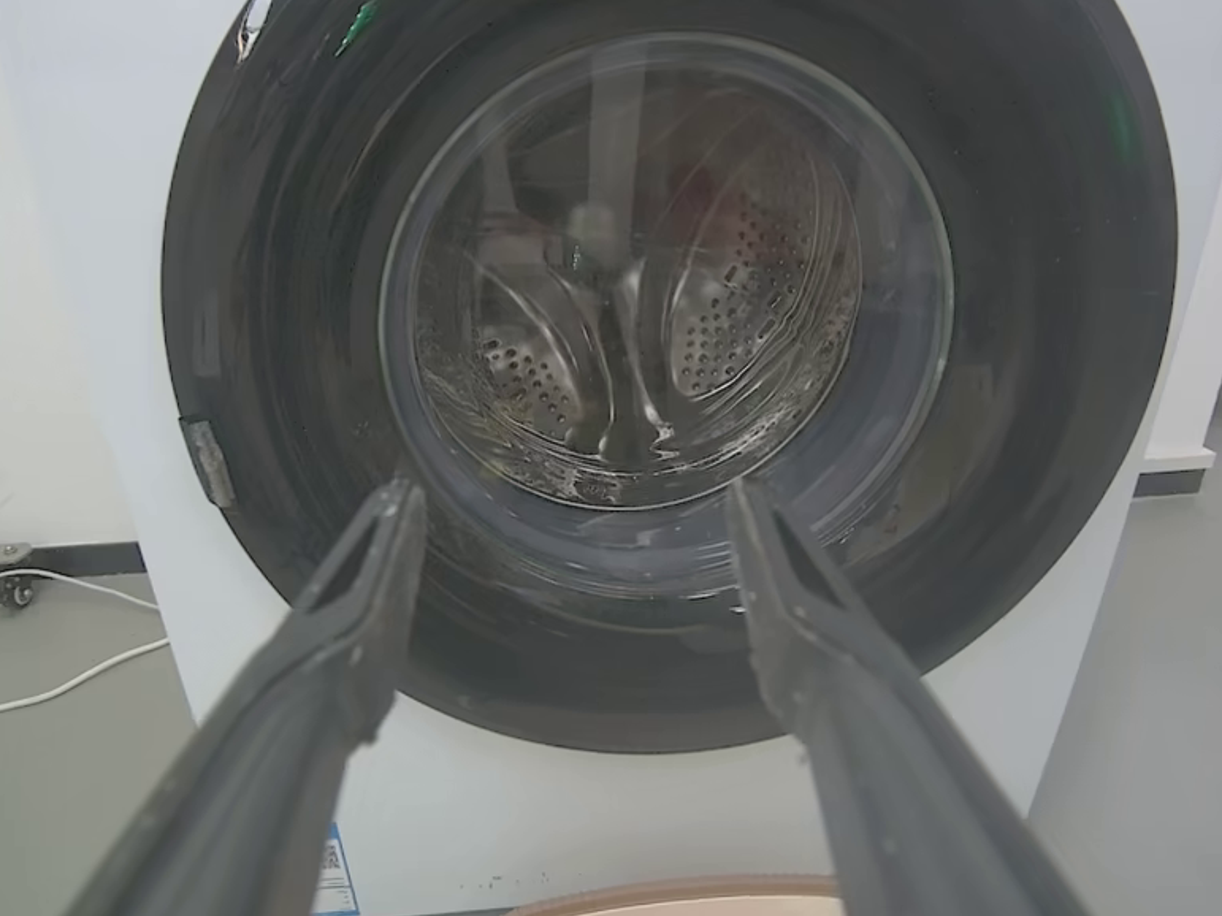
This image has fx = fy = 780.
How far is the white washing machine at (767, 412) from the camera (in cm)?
41.2
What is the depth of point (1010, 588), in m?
0.446
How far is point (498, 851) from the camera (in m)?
0.584
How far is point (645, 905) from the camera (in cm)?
50.0
